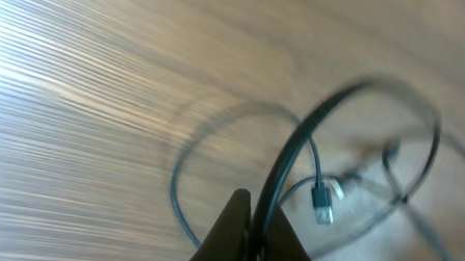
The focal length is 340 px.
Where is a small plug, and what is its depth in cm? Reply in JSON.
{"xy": [320, 190], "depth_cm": 28.6}
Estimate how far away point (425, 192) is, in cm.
34.1
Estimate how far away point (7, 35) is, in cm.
20.7
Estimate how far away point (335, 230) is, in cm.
29.3
